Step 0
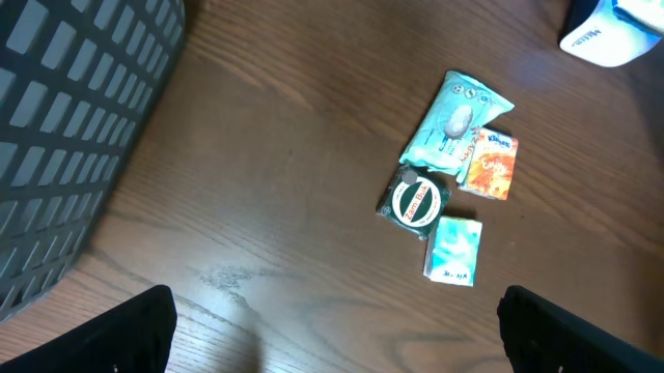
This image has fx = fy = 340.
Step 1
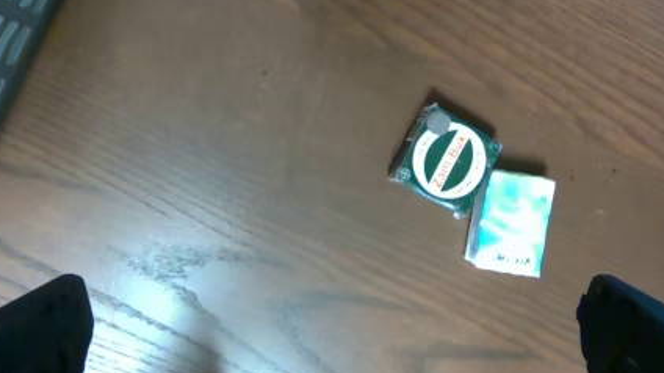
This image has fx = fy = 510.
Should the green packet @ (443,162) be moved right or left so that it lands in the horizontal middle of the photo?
Left
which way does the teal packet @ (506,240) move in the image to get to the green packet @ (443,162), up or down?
Up
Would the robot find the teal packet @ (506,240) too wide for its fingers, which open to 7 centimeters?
Nope
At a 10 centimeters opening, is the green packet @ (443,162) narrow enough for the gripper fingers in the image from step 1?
Yep
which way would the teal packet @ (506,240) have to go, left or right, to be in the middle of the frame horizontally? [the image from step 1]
Left
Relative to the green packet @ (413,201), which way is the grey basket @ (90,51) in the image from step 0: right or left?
Left
